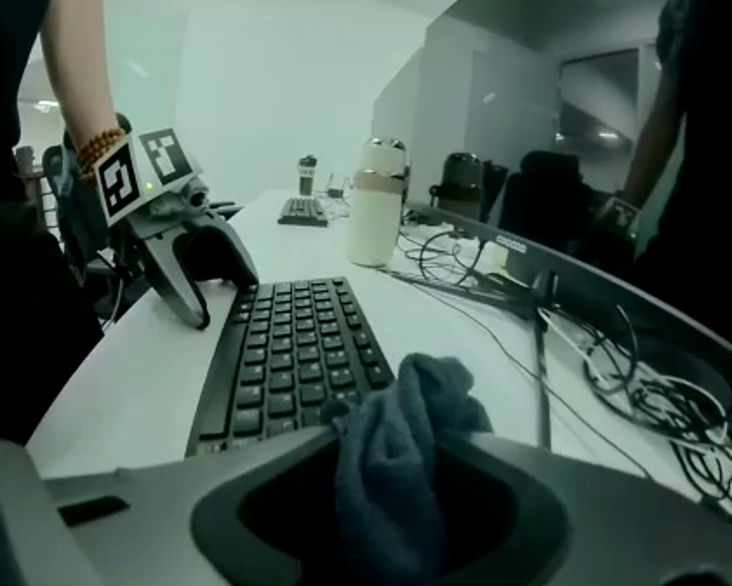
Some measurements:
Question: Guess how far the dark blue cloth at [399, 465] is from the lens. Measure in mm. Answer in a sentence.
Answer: The dark blue cloth at [399, 465] sits 90 mm from the camera.

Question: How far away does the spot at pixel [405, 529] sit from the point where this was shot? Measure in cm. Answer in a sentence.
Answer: The depth of the spot at pixel [405, 529] is 8.2 cm.

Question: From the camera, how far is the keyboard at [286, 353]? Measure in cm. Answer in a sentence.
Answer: Measured from the camera, the keyboard at [286, 353] is 18.7 cm away.

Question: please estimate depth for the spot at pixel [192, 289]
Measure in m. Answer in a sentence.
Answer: The depth of the spot at pixel [192, 289] is 0.217 m.

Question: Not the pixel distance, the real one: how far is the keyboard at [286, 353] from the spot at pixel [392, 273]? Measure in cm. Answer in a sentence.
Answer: The vector from the keyboard at [286, 353] to the spot at pixel [392, 273] has a length of 27.0 cm.

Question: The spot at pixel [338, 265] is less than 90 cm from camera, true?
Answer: Yes

